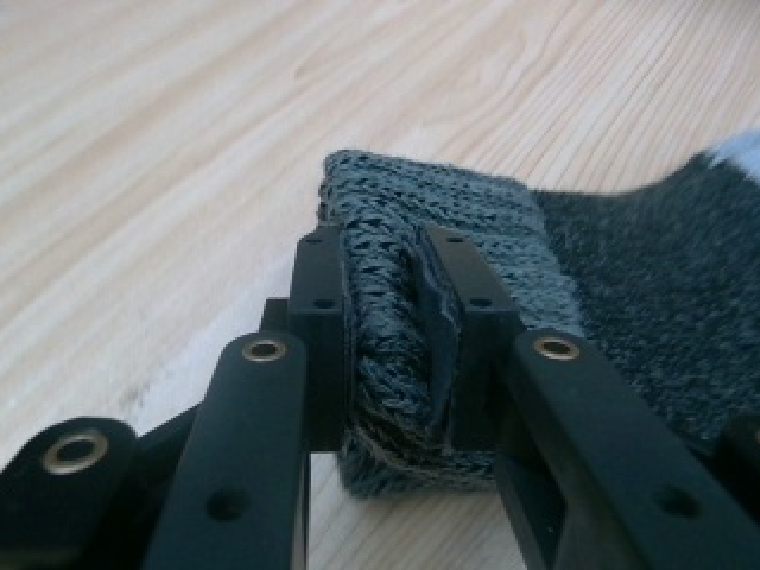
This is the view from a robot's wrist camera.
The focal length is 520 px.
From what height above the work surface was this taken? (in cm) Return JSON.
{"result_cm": 13.5}

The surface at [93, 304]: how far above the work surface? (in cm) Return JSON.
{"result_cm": 0.0}

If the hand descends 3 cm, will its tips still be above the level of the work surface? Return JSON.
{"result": true}

